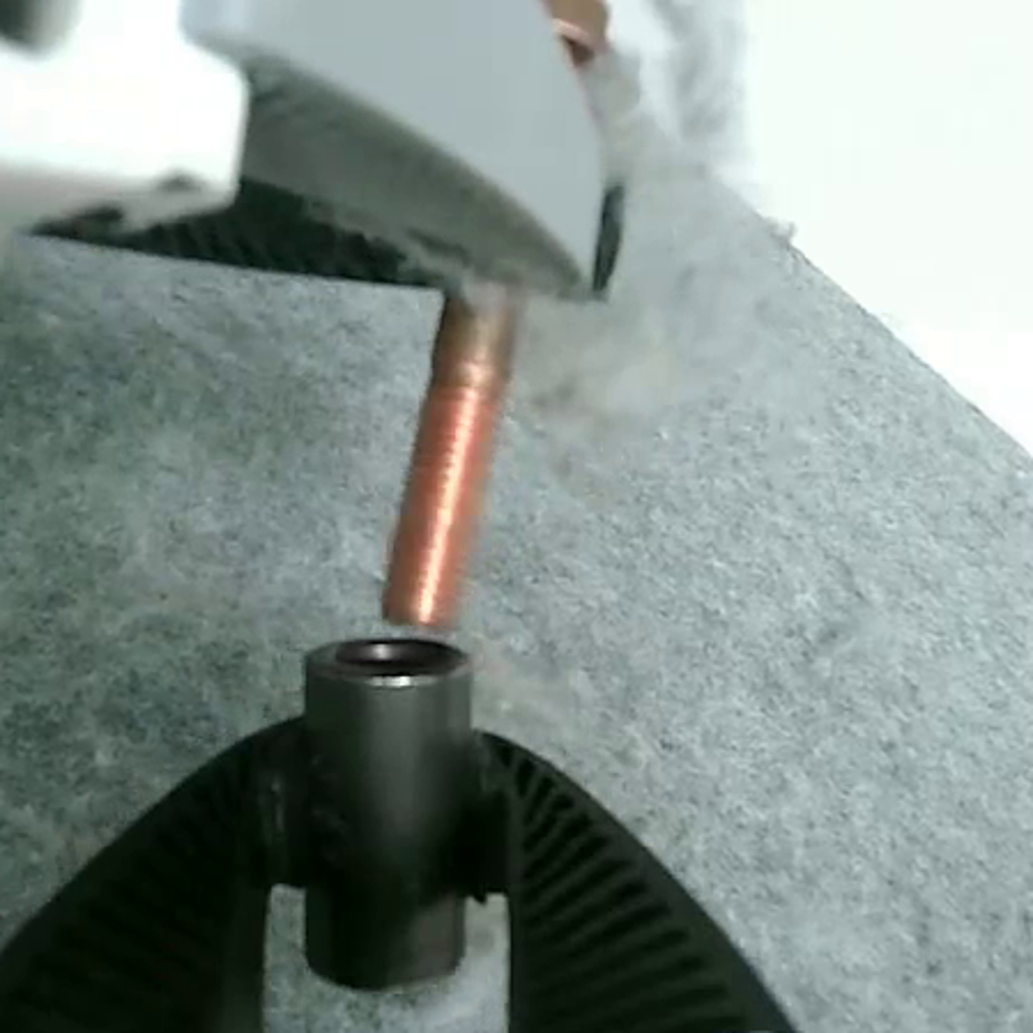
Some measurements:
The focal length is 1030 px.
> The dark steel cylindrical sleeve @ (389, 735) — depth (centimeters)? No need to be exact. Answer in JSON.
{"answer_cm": 11}
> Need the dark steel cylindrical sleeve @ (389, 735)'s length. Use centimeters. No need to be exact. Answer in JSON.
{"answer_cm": 4}
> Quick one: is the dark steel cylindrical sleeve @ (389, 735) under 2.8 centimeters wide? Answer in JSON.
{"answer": true}
